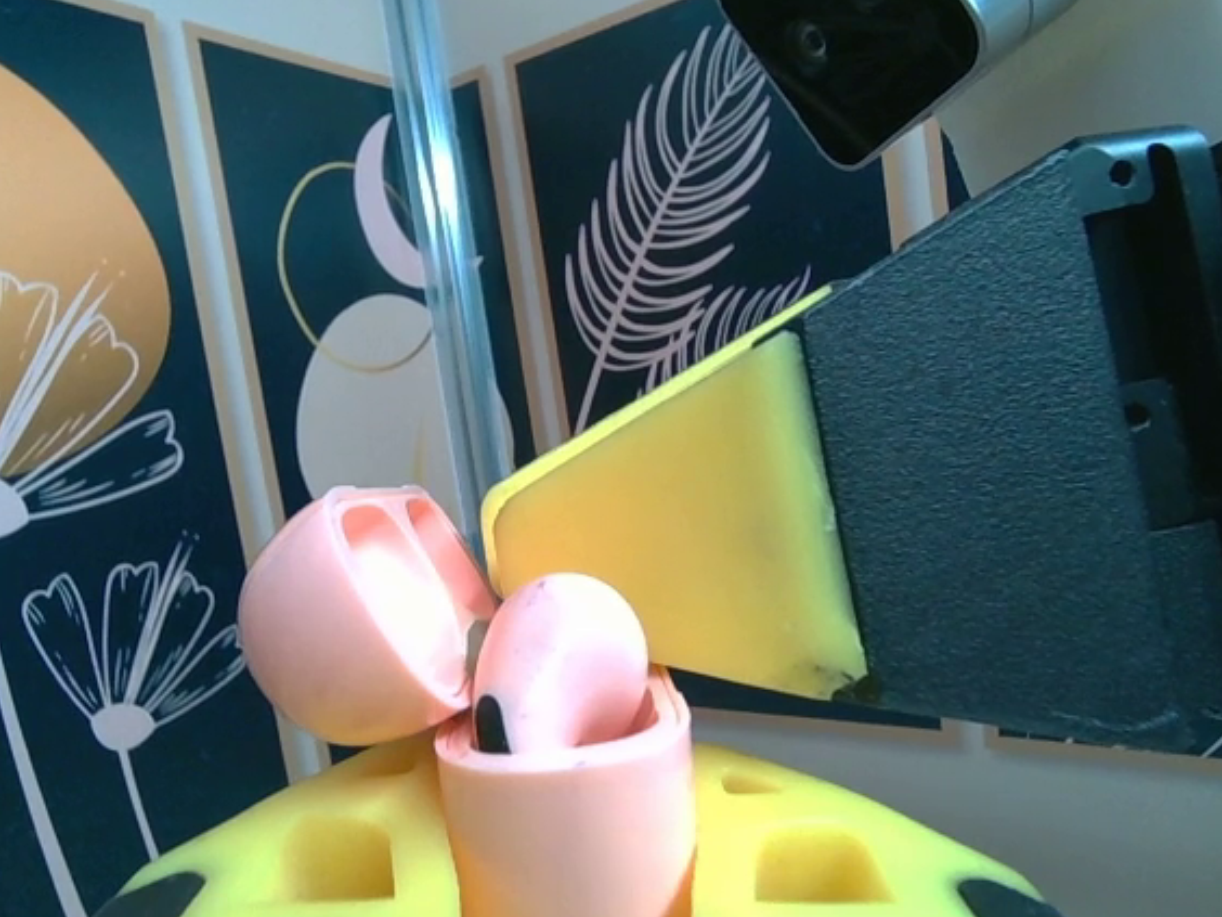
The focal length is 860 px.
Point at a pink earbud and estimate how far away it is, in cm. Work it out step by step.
Pixel: (562, 660)
Endpoints: (477, 664), (646, 664)
Size in pixels = 646 − 477 = 169 px
Actual size ≈ 1.4 cm
Depth = focal length × actual size ÷ size in pixels = 860 × 1.4 ÷ 169 = 7.1 cm
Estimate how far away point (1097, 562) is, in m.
0.08
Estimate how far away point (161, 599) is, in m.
0.59
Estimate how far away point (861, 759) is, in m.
0.72
